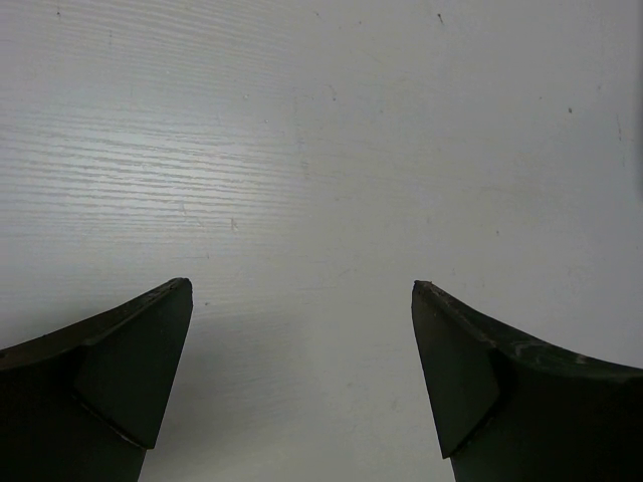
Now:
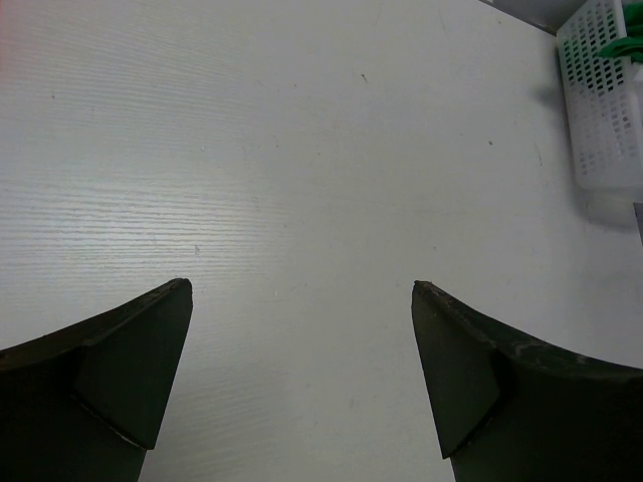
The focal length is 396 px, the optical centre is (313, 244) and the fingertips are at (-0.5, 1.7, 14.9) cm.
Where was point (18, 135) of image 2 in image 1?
[13, 63]
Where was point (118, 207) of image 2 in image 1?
[140, 166]
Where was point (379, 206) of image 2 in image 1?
[442, 180]
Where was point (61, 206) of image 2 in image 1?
[69, 162]
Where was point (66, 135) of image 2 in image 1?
[76, 68]
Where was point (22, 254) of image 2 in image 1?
[21, 222]
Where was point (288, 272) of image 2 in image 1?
[337, 255]
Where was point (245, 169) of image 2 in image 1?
[295, 126]
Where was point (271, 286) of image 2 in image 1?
[317, 271]
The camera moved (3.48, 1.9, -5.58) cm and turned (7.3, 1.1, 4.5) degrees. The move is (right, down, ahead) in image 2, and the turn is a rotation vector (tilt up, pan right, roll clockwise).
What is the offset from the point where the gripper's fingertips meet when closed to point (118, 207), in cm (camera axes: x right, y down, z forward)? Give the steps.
Same point in image 1: (140, 166)
Lens distortion: small
Corrected for the turn = (140, 166) rotated by (-7.3, -1.1, -4.5) degrees = (130, 231)
Parallax in y = 231 - 207 = 24 px
Pixels from centre = 231 - 244 = -13 px
Depth = (focal length * move down - pixels from centre * move ahead) / parallax = (396 * 1.9 - (-13) * (-5.58)) / 24 = (752.4 - 72.54) / 24 = 679.86 / 24 = 28.3 cm
Right of the camera ≈ -14.1 cm
Down from the camera ≈ -2.7 cm
From the fingertips = (right, down, depth) - fingertips = (-14.1, -2.7, 28.3) - (-0.5, 1.7, 14.9) = (-13.6, -4.4, 13.4) cm
Between the fingers? no
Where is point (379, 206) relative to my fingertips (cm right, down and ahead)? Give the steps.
Same point in image 1: (442, 180)
Lens distortion: small
Corrected for the turn = (442, 180) rotated by (-7.3, -1.1, -4.5) degrees = (429, 222)
Parallax in x = 429 - 379 = 50 px
Pixels from centre = 429 - 313 = 116 px
Depth = (focal length * move right - pixels from centre * move ahead) / parallax = (396 * 3.48 - 116 * (-5.58)) / 50 = (1378.08 - (-647.28)) / 50 = 2025.36 / 50 = 40.5 cm
Right of the camera = (x - centre x) * depth / focal length = (379 - 313) * 40.5 / 396 = 6.8 cm
Down from the camera = (y - centre y) * depth / focal length = (206 - 244) * 40.5 / 396 = -3.9 cm
From the fingertips = (right, down, depth) - fingertips = (6.8, -3.9, 40.5) - (-0.5, 1.7, 14.9) = (7.3, -5.6, 25.6) cm
Between the fingers? no
